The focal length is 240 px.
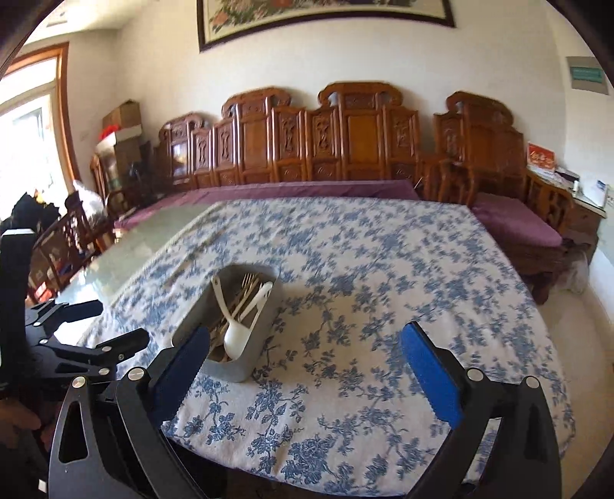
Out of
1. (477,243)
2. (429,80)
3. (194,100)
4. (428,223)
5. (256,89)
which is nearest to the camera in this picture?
(477,243)

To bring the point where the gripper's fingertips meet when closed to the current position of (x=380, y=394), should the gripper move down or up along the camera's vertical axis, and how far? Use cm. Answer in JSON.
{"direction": "down", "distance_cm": 13.7}

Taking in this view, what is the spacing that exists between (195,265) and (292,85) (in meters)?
1.350

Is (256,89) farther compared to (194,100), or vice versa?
(194,100)

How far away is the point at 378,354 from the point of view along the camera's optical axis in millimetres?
308

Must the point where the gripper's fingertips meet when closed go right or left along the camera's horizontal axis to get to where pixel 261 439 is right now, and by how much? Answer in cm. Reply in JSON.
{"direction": "left", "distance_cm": 5.4}

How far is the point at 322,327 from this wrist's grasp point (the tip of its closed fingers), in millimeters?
246

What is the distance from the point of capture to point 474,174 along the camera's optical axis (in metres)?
0.711

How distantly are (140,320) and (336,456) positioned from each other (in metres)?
0.441

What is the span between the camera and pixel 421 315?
355 mm

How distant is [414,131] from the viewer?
1.160m

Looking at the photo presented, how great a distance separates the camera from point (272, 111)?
132.3 centimetres

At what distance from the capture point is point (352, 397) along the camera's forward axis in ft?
0.850

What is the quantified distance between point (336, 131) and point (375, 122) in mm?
248

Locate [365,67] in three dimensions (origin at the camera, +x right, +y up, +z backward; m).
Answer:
(0.369, 1.186, -1.070)

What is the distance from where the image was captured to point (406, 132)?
46.30 inches

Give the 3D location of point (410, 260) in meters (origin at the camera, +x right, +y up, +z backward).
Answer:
(0.228, -0.003, -0.484)

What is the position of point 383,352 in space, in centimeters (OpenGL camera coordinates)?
(11.2, -13.5, -31.0)

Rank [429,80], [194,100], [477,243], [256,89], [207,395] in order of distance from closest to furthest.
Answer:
[207,395] < [477,243] < [429,80] < [256,89] < [194,100]

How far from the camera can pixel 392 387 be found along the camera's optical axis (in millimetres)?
261

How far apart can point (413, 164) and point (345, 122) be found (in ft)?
1.587

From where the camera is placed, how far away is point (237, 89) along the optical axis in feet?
4.299

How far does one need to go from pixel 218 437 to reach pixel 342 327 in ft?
0.809

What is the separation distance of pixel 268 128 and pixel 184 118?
780 mm

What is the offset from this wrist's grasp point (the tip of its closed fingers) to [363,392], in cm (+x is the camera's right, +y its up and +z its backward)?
(7.3, -13.4, -13.4)

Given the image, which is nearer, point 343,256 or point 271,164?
point 343,256

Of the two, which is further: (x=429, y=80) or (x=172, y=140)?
(x=172, y=140)
